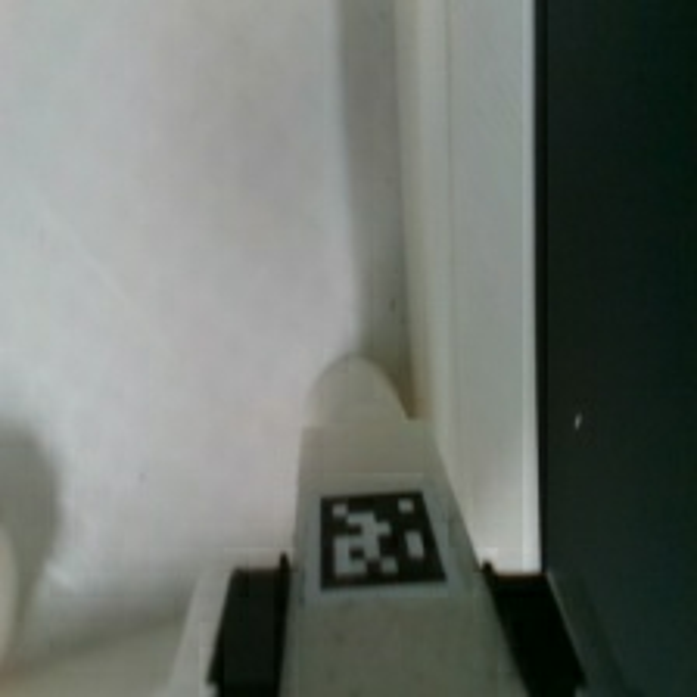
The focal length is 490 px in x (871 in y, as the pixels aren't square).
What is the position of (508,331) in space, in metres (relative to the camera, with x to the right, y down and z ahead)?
(0.038, -0.002, 0.121)

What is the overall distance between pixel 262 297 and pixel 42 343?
5.9 cm

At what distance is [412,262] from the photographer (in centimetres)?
13.7

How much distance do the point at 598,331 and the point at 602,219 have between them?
0.78 inches

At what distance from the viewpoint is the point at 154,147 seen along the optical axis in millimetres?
130

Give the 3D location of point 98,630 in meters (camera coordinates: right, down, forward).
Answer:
(-0.075, 0.047, 0.145)

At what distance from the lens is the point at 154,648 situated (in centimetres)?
13.9

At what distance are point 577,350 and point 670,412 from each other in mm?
37

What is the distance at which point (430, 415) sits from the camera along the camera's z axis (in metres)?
0.125

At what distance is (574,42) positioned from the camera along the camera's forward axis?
14.2 centimetres

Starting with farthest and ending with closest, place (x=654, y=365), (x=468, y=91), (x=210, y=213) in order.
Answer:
(x=654, y=365)
(x=210, y=213)
(x=468, y=91)

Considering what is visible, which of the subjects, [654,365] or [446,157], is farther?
[654,365]

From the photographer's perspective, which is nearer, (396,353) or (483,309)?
(483,309)

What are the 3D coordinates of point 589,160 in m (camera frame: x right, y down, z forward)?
(0.071, -0.031, 0.148)

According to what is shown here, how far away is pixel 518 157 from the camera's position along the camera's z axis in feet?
0.380

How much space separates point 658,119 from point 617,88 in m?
0.015

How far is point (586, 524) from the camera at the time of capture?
6.46 inches

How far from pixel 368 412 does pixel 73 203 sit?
0.083m

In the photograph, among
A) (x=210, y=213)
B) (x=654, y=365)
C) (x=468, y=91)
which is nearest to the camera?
(x=468, y=91)

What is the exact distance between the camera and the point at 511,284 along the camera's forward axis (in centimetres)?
12.0

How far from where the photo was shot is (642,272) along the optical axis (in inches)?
6.10

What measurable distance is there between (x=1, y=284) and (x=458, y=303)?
0.389 feet
